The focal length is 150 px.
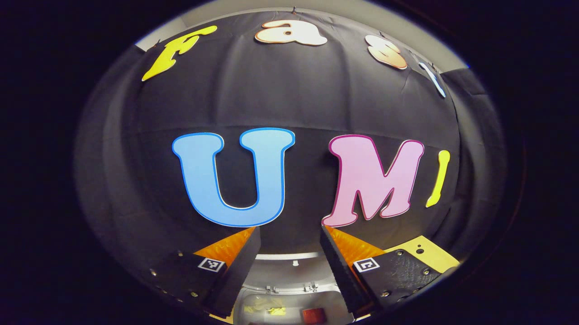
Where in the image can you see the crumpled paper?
(276,310)

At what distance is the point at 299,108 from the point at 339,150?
146 millimetres

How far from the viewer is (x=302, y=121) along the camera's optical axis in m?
0.315

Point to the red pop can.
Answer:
(314,315)

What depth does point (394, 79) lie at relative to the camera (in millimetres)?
307

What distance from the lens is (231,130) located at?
301mm

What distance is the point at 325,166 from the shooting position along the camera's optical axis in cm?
34.3

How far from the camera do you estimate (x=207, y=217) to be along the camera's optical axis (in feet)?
1.154

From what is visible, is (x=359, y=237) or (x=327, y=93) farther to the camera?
(x=359, y=237)

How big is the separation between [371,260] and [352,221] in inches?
14.88

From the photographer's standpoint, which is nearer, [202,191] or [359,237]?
[202,191]

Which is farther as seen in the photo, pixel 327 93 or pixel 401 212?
pixel 401 212

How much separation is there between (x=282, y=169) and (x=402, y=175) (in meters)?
0.383

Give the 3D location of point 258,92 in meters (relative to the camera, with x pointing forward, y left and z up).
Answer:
(0.290, 0.073, 0.197)

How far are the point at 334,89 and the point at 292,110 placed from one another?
0.423 ft

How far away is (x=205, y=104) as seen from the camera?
10.98 inches

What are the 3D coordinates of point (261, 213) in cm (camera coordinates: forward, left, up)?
(35.8, 7.7, -14.1)

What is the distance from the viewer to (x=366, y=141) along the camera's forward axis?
0.333 metres

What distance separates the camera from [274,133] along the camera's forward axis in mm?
312
